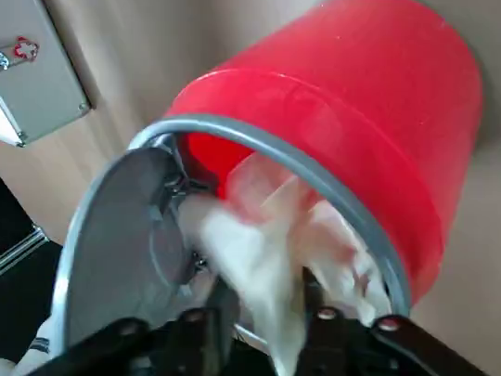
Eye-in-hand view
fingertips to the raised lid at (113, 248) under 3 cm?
No.

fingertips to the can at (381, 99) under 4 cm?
No.

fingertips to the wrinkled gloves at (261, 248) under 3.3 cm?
Yes.

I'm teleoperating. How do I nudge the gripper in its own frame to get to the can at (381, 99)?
5.0 cm to the right, 7.9 cm up, 1.6 cm forward.

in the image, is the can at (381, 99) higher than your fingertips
Yes.

